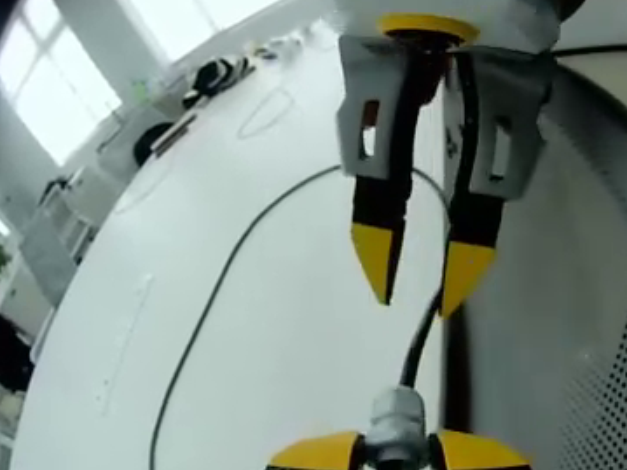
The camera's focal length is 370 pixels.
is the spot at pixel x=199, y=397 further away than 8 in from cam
Yes.
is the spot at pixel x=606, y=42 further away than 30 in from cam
Yes.
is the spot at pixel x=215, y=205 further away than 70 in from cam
No.
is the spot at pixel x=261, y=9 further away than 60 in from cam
Yes.
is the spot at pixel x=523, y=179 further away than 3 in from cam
Yes.
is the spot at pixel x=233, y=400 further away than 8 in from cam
Yes.
